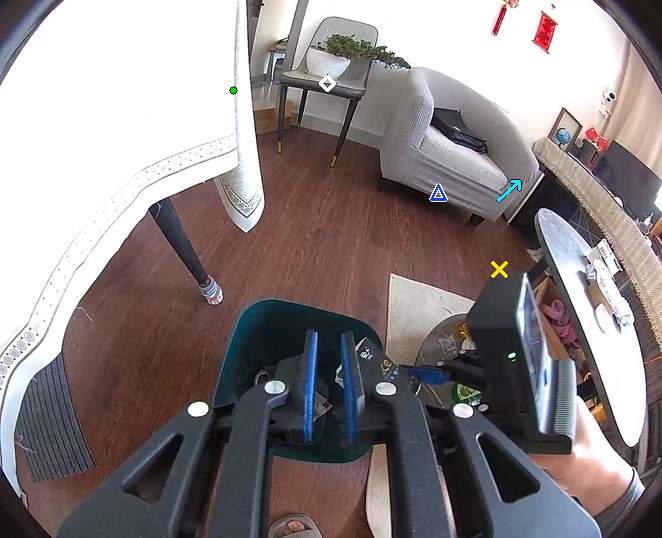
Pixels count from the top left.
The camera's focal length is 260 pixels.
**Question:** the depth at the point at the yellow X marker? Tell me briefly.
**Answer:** Depth: 107 cm.

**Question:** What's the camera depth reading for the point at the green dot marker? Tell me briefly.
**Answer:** Its depth is about 23 cm.

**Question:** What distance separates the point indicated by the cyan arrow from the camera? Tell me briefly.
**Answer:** 89 cm from the camera.

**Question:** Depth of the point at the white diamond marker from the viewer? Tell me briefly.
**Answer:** 91 cm.

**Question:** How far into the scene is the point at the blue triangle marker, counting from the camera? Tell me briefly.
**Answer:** About 106 cm from the camera.

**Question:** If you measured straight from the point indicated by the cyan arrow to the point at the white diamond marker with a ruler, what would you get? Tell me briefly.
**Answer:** Approximately 100 cm.

